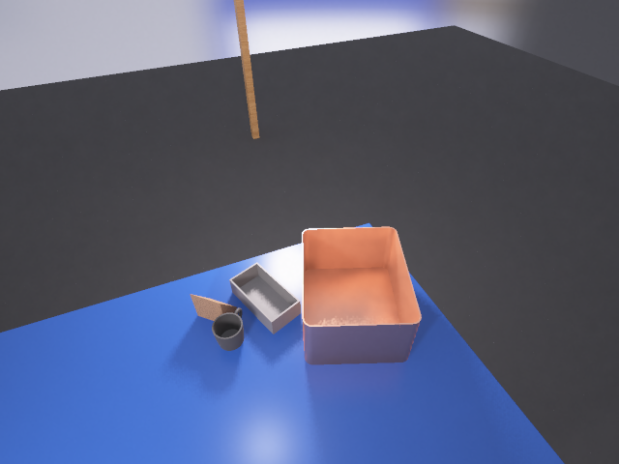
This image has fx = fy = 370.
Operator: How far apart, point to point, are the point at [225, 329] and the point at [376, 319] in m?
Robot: 0.401 meters.
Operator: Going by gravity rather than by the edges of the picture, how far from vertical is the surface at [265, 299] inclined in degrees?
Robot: 90 deg.
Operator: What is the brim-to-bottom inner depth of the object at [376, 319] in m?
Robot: 0.163 meters.
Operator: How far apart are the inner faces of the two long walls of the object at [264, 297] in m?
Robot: 0.088 meters.
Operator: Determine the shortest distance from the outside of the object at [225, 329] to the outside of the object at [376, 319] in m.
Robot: 0.150 meters.
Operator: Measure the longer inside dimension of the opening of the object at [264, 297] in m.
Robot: 0.181 meters.
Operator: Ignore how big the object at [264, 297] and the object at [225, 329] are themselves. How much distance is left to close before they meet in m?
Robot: 0.027 meters.
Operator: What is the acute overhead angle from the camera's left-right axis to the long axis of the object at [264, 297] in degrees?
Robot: 47 deg.
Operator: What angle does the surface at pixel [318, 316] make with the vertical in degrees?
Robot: 90 deg.
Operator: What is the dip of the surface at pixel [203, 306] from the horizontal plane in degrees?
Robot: 90 deg.
